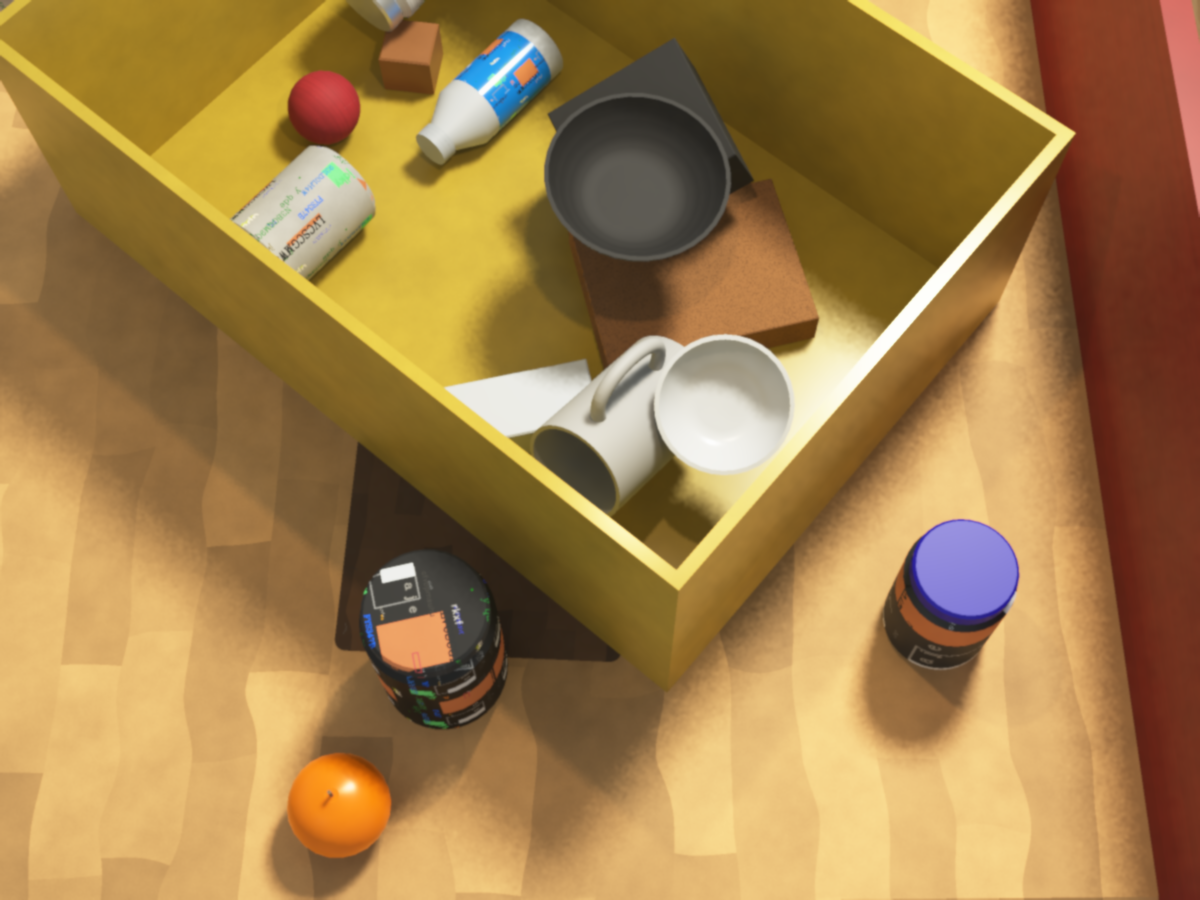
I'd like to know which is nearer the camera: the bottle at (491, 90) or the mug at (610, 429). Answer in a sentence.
Measured from the camera, the closer of the bottle at (491, 90) and the mug at (610, 429) is the mug.
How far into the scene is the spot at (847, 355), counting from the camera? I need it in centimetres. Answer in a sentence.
The spot at (847, 355) lies at roughly 120.2 cm from the camera.
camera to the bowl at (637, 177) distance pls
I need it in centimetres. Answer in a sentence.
The camera sees the bowl at (637, 177) at a depth of 112.8 cm.
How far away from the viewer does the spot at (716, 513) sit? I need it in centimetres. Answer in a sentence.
The camera is separated from the spot at (716, 513) by 115.2 cm.
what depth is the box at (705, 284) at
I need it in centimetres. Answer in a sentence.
The z-distance from the camera to the box at (705, 284) is 119.0 cm.
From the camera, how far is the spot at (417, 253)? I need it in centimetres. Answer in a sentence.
Along the camera's viewing axis, the spot at (417, 253) is 124.0 cm out.
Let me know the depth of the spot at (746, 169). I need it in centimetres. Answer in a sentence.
Seen from the camera, the spot at (746, 169) lies at a depth of 115.4 cm.
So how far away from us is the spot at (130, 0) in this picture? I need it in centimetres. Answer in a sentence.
In camera coordinates, the spot at (130, 0) has a depth of 114.7 cm.
